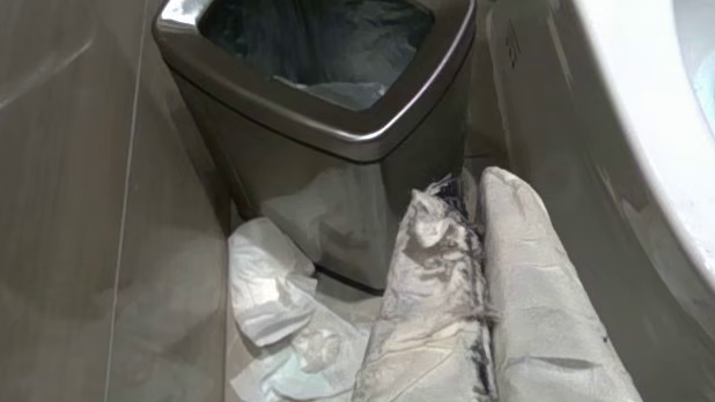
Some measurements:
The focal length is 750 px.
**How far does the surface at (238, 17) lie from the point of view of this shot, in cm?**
67.3 cm

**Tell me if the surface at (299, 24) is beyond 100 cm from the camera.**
Nope

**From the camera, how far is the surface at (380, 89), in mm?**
598 mm

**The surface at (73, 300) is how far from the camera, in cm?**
46.9 cm

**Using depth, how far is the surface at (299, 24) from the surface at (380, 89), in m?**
0.153 m

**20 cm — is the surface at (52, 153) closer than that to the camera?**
Nope

